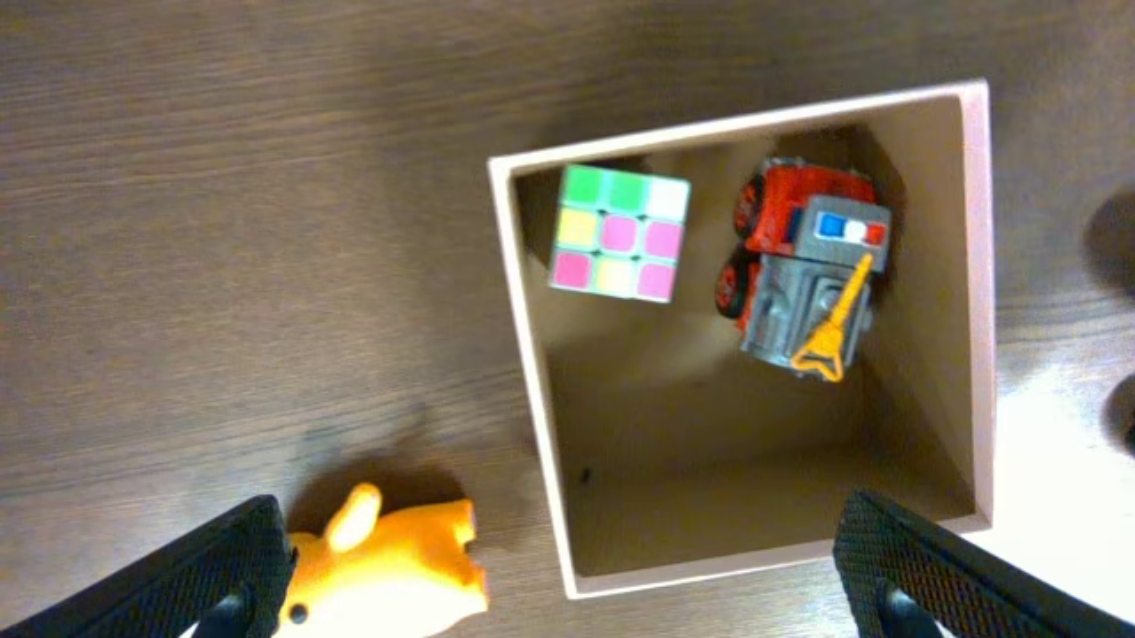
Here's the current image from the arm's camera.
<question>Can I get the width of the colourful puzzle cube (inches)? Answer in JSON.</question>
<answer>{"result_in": 2.2}</answer>
